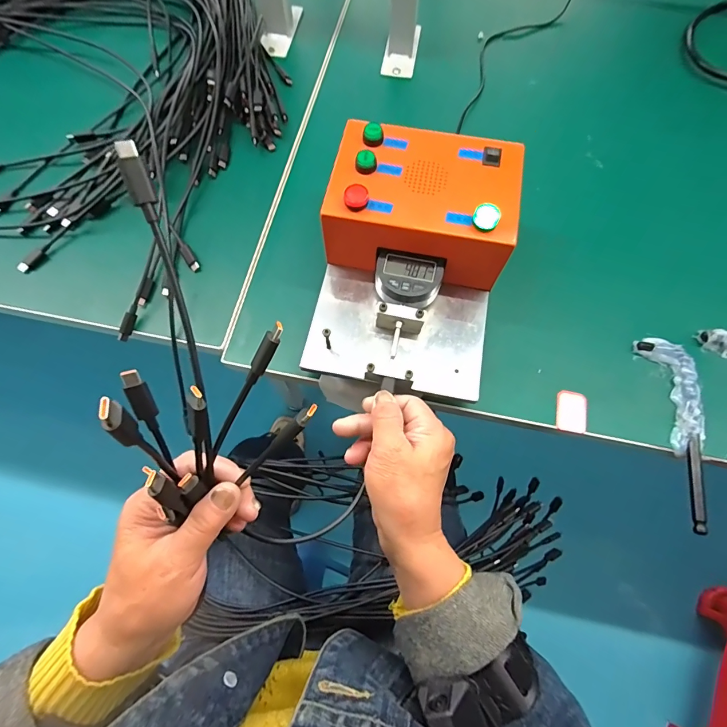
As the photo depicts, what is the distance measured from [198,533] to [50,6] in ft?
2.36

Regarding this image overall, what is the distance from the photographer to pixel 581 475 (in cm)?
140.2

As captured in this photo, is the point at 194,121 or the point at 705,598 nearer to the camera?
the point at 194,121

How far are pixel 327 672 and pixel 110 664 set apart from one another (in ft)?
0.39

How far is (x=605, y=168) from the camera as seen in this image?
577 millimetres

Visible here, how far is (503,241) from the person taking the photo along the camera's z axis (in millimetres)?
301

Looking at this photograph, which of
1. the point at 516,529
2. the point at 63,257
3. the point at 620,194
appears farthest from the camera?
the point at 620,194

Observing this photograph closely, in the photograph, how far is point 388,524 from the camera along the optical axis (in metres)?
0.26

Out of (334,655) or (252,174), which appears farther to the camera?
(252,174)

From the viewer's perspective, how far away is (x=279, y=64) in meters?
0.50

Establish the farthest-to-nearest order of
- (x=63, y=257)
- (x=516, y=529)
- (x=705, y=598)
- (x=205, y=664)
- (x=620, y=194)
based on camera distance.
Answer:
1. (x=705, y=598)
2. (x=620, y=194)
3. (x=516, y=529)
4. (x=63, y=257)
5. (x=205, y=664)

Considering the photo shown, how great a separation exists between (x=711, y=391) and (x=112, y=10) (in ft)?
2.82

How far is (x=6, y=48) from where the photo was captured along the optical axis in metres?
0.51

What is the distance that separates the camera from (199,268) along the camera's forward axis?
0.39 meters

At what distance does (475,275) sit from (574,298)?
14.29 inches

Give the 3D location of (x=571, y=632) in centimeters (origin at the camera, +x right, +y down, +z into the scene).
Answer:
(66.4, 86.0, 127.6)

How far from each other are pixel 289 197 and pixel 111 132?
228 mm

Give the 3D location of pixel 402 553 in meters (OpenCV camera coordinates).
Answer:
(0.025, 0.124, 0.259)

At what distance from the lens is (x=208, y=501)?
8.69 inches

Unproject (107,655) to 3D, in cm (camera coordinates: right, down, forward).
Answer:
(-13.7, 15.6, 21.3)

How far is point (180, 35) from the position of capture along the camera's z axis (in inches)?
20.20

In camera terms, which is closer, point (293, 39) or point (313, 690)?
point (313, 690)

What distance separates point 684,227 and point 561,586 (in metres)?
1.30
